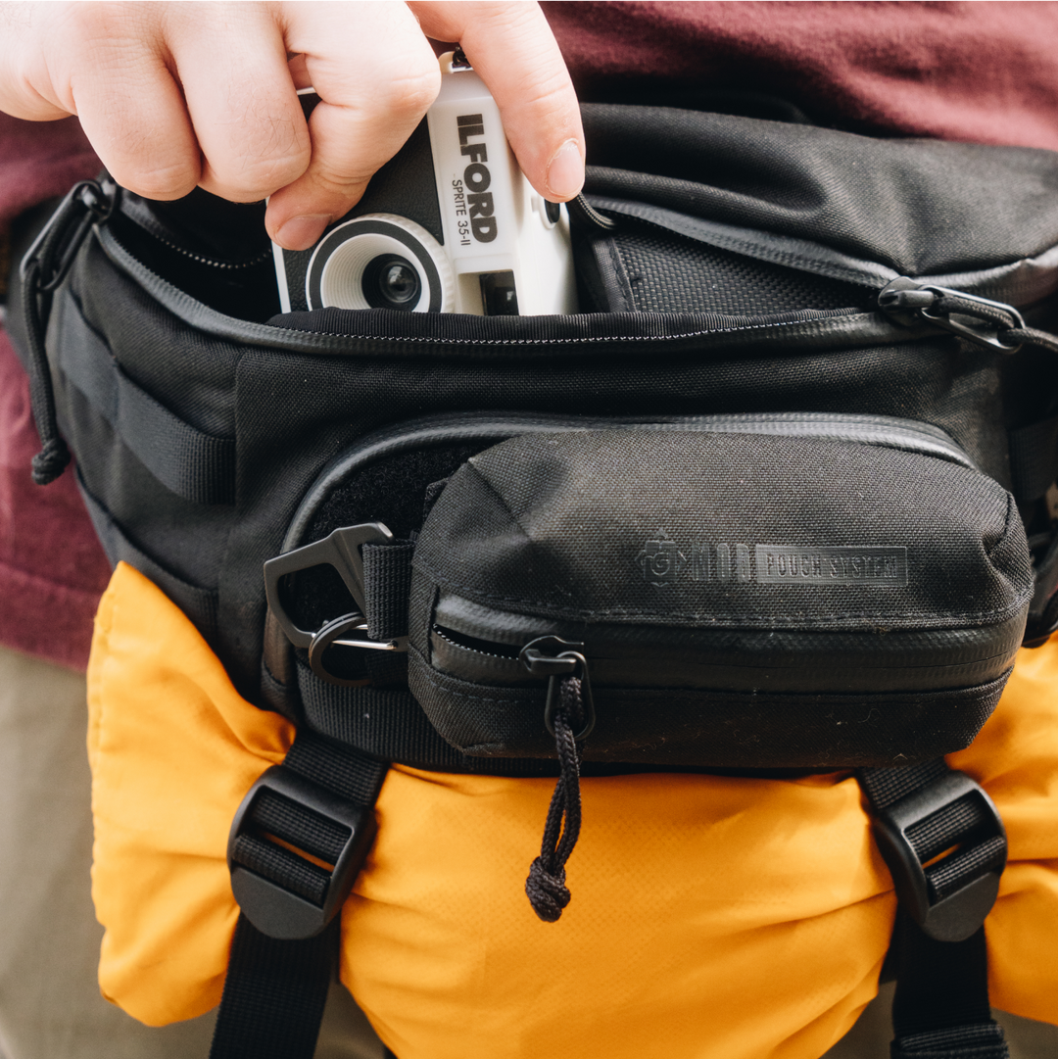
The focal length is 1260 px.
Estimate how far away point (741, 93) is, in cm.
35.8
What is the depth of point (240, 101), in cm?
26.6
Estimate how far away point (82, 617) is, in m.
0.391
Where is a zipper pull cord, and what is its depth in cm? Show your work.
Pixel: (38, 310)
Edges: (34, 481), (76, 184)
Span in pixels = sqrt((76 - 34)^2 + (481 - 184)^2) = 300 px
Real span ≈ 8.0 cm
Distance from the camera = focal length * real span / span in pixels = 1260 * 8.0 / 300 = 33.6 cm
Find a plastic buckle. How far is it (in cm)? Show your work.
Pixel: (917, 879)
Edges: (930, 784), (955, 940)
Span in pixels = sqrt((955 - 930)^2 + (940 - 784)^2) = 158 px
Real span ≈ 3.9 cm
Distance from the camera = focal length * real span / span in pixels = 1260 * 3.9 / 158 = 31.1 cm
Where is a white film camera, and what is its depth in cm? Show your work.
Pixel: (443, 225)
Edges: (279, 291), (532, 187)
Span in pixels = sqrt((532 - 279)^2 + (291 - 187)^2) = 274 px
Real span ≈ 6.4 cm
Distance from the camera = focal length * real span / span in pixels = 1260 * 6.4 / 274 = 29.4 cm
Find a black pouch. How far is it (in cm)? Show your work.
Pixel: (722, 593)
Edges: (413, 601), (1032, 585)
Span in pixels = sqrt((1032 - 413)^2 + (601 - 585)^2) = 619 px
Real span ≈ 13.0 cm
Distance from the camera = focal length * real span / span in pixels = 1260 * 13.0 / 619 = 26.5 cm
